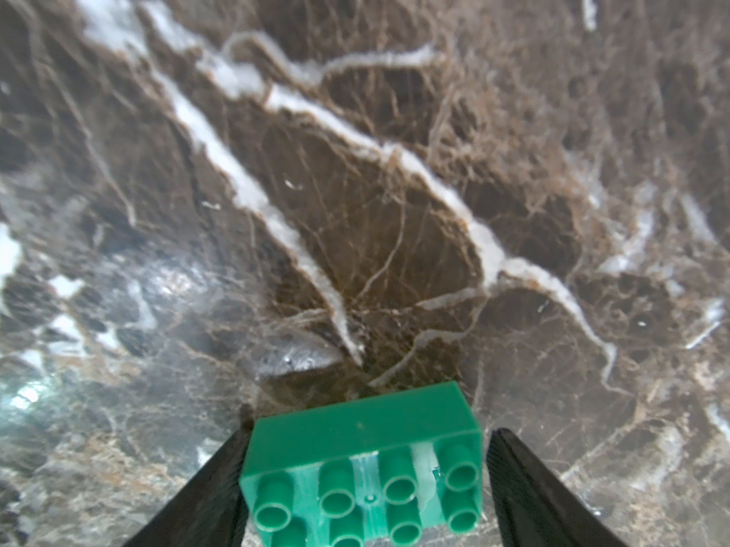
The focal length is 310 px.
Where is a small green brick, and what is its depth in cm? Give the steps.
Location: (356, 472)
Edge pixels: (246, 499), (482, 454)
Size in pixels = √((482 − 246)² + (499 − 454)²) = 240 px
True size ≈ 6.1 cm
Depth = focal length × true size / size in pixels = 310 × 6.1 / 240 = 7.9 cm
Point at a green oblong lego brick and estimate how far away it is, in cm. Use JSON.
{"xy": [274, 502], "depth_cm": 7.2}
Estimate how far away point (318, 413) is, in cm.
8.7
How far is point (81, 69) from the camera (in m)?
0.063
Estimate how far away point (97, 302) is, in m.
0.078
